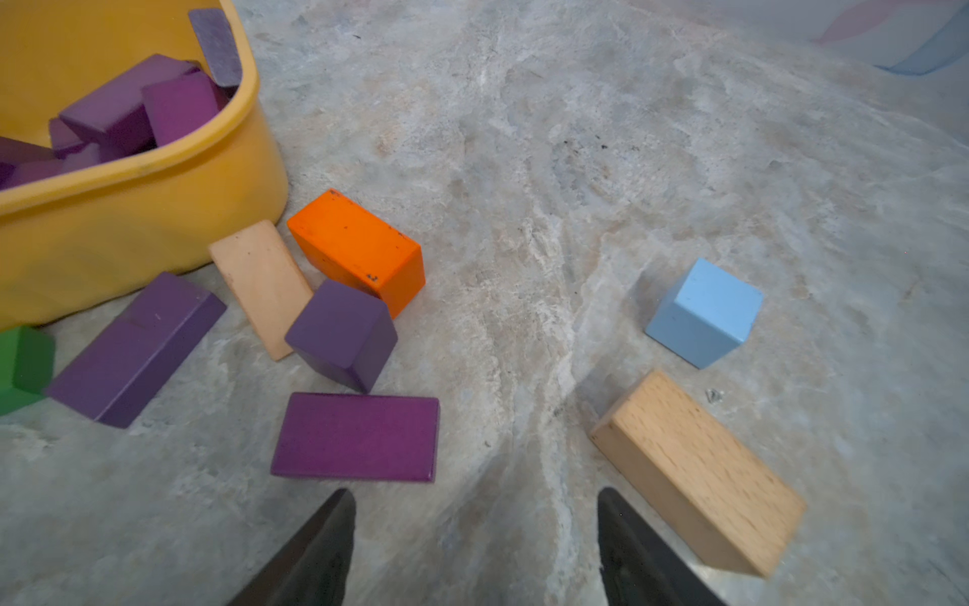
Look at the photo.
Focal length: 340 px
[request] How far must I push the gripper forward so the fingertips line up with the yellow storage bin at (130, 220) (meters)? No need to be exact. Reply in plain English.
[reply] Only counting the approach direction, the yellow storage bin at (130, 220) is forward of the fingertip plane by 0.07 m.
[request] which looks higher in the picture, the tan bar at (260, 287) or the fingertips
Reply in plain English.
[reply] The tan bar at (260, 287) is higher in the picture.
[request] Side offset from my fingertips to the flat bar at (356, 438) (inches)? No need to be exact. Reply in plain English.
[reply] The side-to-side move that centers the gripper on the flat bar at (356, 438) is 2 in left.
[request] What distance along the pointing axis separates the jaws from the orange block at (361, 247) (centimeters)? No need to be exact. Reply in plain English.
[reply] Only counting the approach direction, the orange block at (361, 247) is forward of the fingertip plane by 8 cm.
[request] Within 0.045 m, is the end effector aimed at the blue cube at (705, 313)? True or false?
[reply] false
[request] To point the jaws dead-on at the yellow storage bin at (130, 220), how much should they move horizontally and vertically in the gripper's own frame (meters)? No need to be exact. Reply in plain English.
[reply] The sideways and vertical offset from the gripper's axis to the yellow storage bin at (130, 220) is 0.14 m left and 0.06 m up.
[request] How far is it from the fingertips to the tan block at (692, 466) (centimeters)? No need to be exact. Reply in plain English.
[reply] The tan block at (692, 466) sits 7 cm from the gripper's fingertips.
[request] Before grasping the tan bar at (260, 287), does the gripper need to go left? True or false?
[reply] true
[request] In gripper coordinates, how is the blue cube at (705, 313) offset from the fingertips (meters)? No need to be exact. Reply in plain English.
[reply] In the gripper frame, the offset from the fingertips to the blue cube at (705, 313) is 0.10 m right, 0.02 m up and 0.06 m forward.
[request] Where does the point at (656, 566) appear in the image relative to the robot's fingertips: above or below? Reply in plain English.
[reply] In the image, the point at (656, 566) is below the robot's fingertips.
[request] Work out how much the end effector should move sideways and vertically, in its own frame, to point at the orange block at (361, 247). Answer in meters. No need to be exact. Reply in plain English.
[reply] The alignment correction needed for the orange block at (361, 247) in the gripper frame is 0.05 m left and 0.04 m up.
